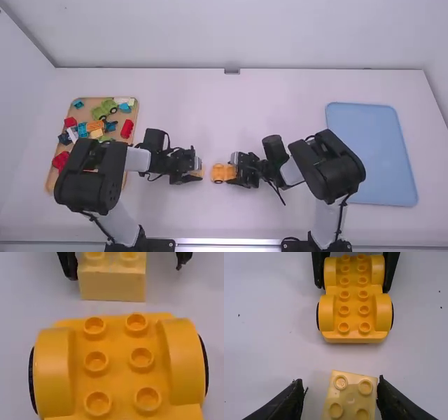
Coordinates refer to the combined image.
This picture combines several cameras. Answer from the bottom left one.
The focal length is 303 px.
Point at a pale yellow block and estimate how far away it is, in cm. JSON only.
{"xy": [112, 283], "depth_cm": 14.6}
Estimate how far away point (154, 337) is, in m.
0.110
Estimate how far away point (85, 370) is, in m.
0.101
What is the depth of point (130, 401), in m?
0.097
